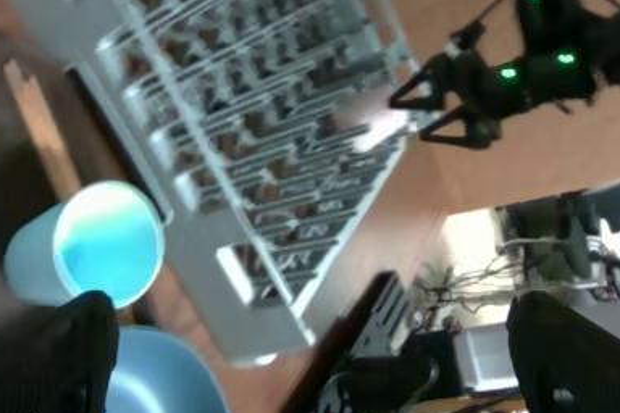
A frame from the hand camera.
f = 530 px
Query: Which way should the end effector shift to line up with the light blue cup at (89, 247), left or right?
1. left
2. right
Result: 1
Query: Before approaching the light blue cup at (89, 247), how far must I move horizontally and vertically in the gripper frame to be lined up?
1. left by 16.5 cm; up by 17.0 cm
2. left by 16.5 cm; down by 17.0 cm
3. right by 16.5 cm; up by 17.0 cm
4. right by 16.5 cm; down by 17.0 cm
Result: 2
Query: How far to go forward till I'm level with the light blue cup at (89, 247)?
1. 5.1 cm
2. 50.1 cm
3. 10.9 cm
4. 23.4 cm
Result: 4
